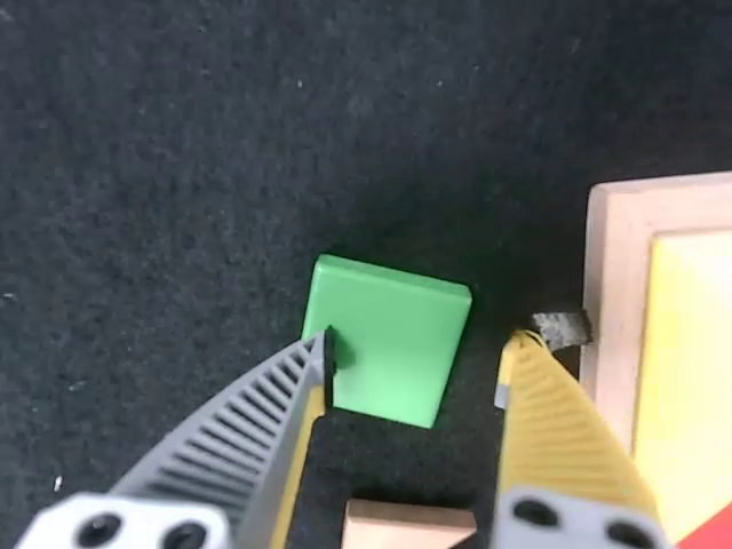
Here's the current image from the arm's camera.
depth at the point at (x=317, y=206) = 0.110 m
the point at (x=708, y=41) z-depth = 0.099 m
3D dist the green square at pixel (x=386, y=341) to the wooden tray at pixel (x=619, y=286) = 0.051 m
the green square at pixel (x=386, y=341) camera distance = 0.114 m
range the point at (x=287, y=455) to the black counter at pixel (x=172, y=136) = 0.066 m
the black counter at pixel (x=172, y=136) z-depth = 0.106 m
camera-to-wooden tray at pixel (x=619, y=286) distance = 0.112 m
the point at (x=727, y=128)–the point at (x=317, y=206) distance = 0.085 m
